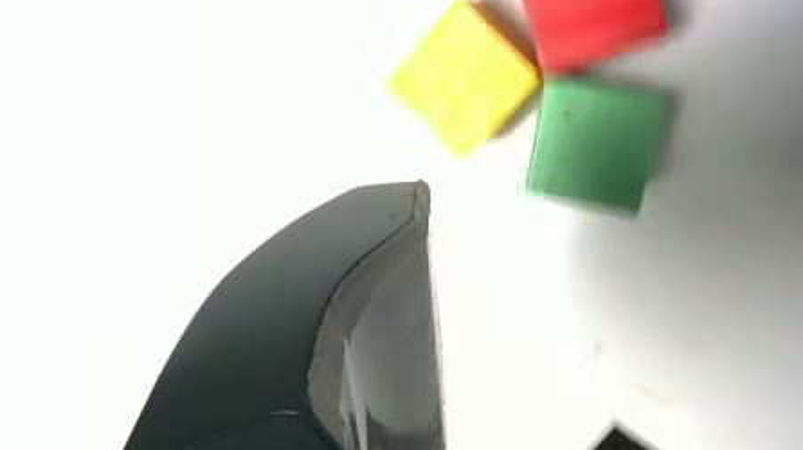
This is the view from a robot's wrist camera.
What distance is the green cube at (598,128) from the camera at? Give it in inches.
9.2 in
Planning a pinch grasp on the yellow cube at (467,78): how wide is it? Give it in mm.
40 mm
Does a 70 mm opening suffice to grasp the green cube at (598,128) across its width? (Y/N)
Y
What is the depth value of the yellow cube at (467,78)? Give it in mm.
245 mm
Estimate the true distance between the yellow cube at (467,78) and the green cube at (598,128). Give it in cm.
4.8 cm
